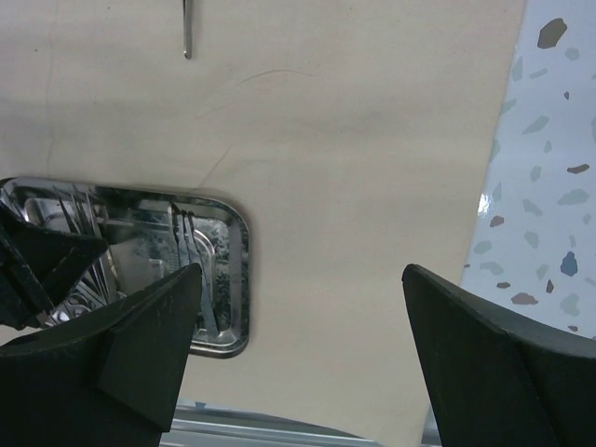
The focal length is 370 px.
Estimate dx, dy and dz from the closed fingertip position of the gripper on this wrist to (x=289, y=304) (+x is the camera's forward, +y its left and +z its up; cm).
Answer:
(18.6, 1.4, -5.1)

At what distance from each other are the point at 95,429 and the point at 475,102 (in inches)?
10.94

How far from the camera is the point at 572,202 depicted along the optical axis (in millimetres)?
274

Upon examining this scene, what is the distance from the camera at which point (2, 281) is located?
234 mm

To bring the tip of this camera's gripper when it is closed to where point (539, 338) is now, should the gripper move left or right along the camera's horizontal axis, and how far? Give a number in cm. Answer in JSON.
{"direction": "right", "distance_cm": 4.9}

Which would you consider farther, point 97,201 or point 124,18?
point 97,201

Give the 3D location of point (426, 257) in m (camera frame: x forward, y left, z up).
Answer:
(0.303, -0.100, -0.023)

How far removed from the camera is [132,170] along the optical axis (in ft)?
1.015

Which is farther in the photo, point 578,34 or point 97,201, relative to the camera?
point 97,201

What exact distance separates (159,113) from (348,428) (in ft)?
1.142

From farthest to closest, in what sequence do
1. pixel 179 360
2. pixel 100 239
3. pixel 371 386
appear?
pixel 371 386 → pixel 100 239 → pixel 179 360

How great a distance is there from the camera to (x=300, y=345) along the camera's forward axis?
1.147 feet

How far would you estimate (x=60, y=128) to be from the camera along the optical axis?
0.305 metres

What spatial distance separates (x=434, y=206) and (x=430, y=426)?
0.237m

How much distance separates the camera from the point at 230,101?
10.98 inches

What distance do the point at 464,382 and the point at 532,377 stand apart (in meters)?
0.030

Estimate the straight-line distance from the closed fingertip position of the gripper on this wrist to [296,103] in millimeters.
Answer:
167

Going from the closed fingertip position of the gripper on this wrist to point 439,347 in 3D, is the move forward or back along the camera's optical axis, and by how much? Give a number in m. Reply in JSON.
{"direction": "back", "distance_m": 0.038}

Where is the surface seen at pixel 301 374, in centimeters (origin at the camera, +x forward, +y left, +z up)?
(36.3, 0.4, -14.4)

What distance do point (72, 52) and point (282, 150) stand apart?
7.10 inches

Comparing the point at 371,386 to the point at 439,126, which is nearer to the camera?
the point at 439,126

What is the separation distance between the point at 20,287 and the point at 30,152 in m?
0.139

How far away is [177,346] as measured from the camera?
12.1cm

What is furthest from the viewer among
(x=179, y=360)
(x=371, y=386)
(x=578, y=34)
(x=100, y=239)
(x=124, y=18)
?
(x=371, y=386)

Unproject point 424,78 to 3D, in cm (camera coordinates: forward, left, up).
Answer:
(25.6, -8.3, 10.6)

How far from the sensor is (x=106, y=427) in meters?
0.079

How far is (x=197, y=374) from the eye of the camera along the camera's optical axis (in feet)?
1.252
